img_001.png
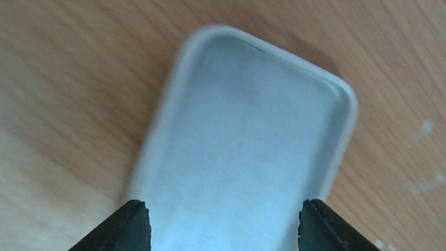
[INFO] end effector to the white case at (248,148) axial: 4.3 centimeters
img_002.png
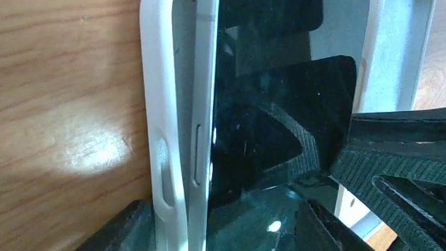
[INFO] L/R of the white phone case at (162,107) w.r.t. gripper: Left
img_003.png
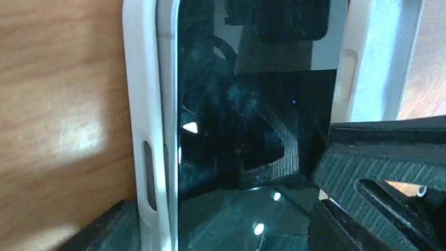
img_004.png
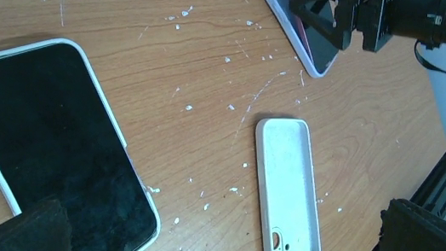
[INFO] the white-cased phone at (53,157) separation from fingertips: 14.6 centimeters
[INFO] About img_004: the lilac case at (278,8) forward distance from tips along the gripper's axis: 30.6 centimeters
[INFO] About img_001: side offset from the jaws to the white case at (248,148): Right by 1.0 centimeters
